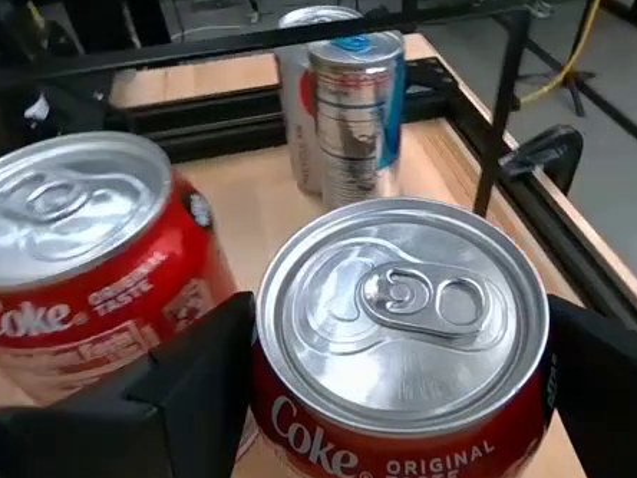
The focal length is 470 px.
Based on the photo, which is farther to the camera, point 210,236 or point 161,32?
point 161,32

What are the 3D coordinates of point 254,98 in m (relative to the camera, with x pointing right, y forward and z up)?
(-0.058, 0.438, 0.131)

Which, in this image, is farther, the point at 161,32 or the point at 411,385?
the point at 161,32

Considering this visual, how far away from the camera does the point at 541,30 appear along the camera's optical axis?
7.936 feet

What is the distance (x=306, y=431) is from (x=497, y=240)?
5.5 cm

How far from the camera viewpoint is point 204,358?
7.6 cm

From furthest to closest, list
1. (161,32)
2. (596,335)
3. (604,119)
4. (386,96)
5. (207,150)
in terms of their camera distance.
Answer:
(604,119), (161,32), (207,150), (386,96), (596,335)

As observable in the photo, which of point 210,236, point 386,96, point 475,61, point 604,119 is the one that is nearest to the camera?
point 210,236

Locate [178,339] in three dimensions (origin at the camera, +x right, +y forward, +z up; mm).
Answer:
(-24, 83, -17)

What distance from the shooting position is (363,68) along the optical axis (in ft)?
0.772

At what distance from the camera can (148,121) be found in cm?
42.7

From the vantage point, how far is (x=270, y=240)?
336 mm

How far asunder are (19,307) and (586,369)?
0.113 m

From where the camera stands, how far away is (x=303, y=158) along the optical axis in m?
0.340

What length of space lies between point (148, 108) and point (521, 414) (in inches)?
17.04

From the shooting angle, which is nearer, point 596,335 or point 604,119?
point 596,335

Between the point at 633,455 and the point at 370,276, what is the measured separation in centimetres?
5.4

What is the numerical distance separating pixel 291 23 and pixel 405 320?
10.16 inches

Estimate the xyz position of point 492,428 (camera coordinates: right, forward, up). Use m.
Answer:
(0.030, 0.077, -0.032)

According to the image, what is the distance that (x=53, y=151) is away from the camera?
130mm

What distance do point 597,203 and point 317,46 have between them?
155.3 centimetres

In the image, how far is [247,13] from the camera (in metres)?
2.778

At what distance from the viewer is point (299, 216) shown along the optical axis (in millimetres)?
350
